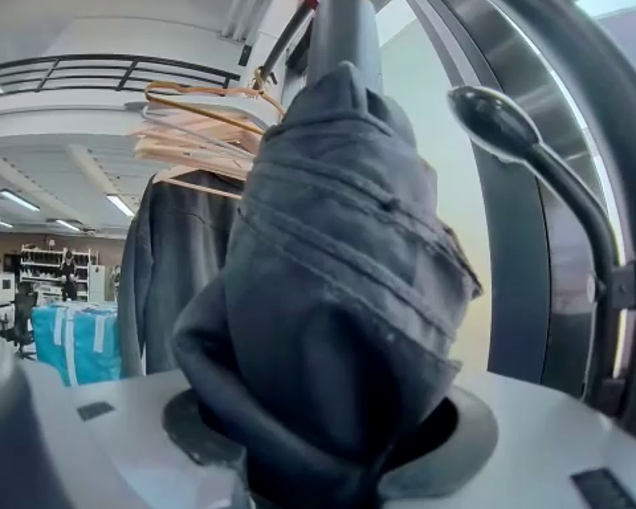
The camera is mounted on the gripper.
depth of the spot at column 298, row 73 1098 mm
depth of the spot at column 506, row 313 190 mm
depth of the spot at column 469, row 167 299 mm
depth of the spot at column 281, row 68 1054 mm
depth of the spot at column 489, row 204 212 mm
